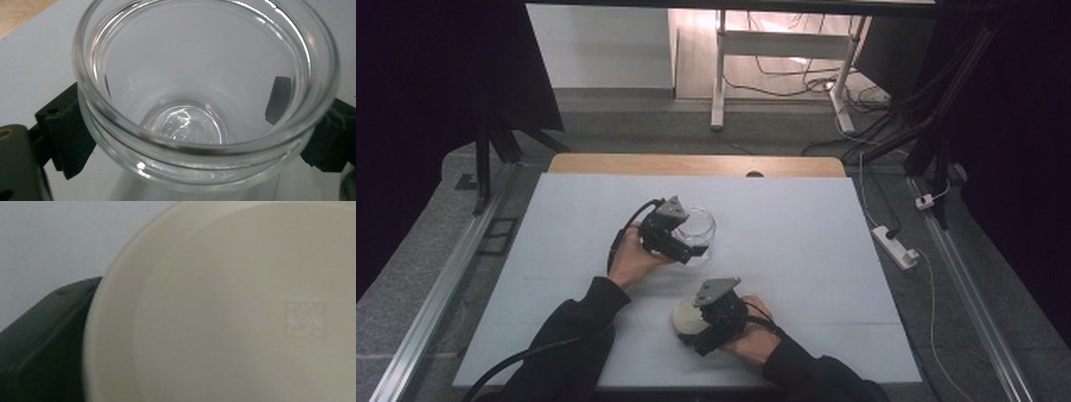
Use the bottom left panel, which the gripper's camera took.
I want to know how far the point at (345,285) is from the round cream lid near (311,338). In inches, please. approximately 0.5 inches
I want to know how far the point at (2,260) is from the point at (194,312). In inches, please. approximately 2.8 inches
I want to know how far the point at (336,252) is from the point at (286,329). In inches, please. approximately 0.8 inches
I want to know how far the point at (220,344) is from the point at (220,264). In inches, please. approximately 0.6 inches
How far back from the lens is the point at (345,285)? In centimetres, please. approximately 7.2 centimetres
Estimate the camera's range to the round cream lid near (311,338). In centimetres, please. approximately 6.8 centimetres
